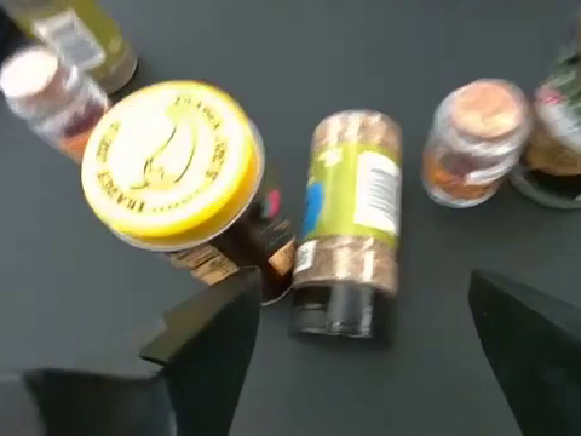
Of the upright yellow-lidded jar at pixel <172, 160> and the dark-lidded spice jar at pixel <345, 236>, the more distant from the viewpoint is the dark-lidded spice jar.
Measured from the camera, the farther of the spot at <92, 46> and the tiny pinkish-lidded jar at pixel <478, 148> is the spot at <92, 46>.
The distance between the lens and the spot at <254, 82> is 26.4 centimeters.
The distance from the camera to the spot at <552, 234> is 19.2 centimeters.
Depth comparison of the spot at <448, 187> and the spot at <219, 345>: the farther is the spot at <448, 187>.
